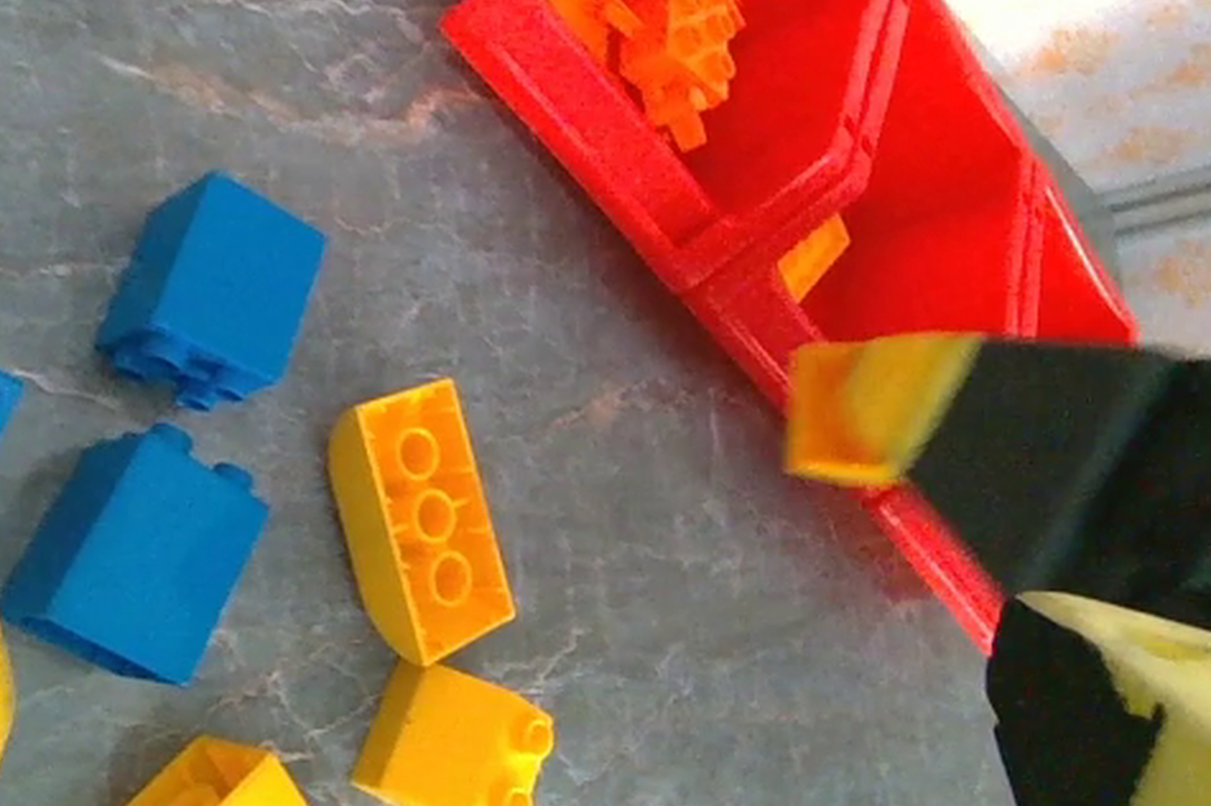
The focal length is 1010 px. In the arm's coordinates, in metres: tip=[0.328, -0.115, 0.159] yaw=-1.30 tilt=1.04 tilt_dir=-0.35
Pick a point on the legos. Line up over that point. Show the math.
Legos: at (421, 519)
Spot straight below the gripper: (32, 633)
Offset right in the picture ≈ 0.100 m
Offset up in the picture ≈ 0.026 m
Picture right, in the arm's axes = (cos(yaw), sin(yaw)) = (cos(-1.30), sin(-1.30)) = (0.267, -0.964)
Picture up, in the arm's axes = (-sin(yaw), cos(yaw)) = (0.964, 0.267)
Move = offset right · picture right + offset up · picture up = 0.100 · (0.267, -0.964) + 0.026 · (0.964, 0.267) = (0.052, -0.089) m
Target = tip + move = (0.328, -0.115) + (0.052, -0.089) = (0.380, -0.204) m
Distance to move = √(0.052² + (-0.089)²) = 0.103 m
Already lined up (within 0.02 m)? 0.103 ≥ 0.02, so no
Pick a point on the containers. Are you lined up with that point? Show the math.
Containers: at (569, 144)
Spot straight below the gripper: (32, 633)
Offset right in the picture ≈ 0.140 m
Offset up in the picture ≈ 0.139 m
Picture right, in the arm's axes = (cos(yaw), sin(yaw)) = (cos(-1.30), sin(-1.30)) = (0.267, -0.964)
Picture up, in the arm's axes = (-sin(yaw), cos(yaw)) = (0.964, 0.267)
Move = offset right · picture right + offset up · picture up = 0.140 · (0.267, -0.964) + 0.139 · (0.964, 0.267) = (0.171, -0.098) m
Target = tip + move = (0.328, -0.115) + (0.171, -0.098) = (0.499, -0.213) m
Distance to move = √(0.171² + (-0.098)²) = 0.197 m
Lined up (within 0.02 m)? 0.197 ≥ 0.02, so no
